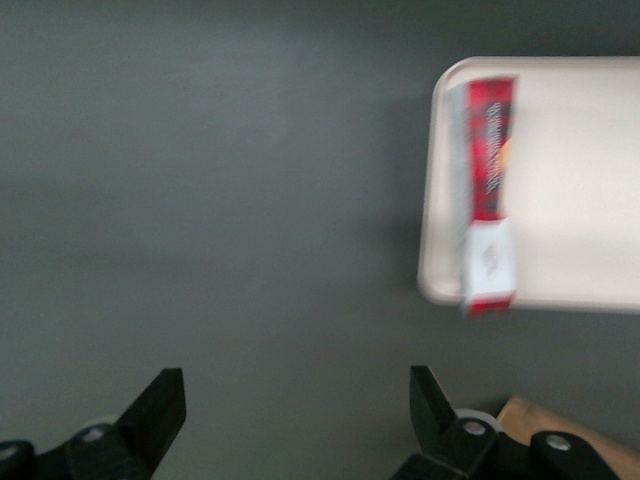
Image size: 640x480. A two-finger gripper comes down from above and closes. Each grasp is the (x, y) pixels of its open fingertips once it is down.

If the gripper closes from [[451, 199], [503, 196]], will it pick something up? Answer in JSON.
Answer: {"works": true}

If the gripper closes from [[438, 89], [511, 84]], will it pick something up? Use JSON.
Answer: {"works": false, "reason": "off_balance"}

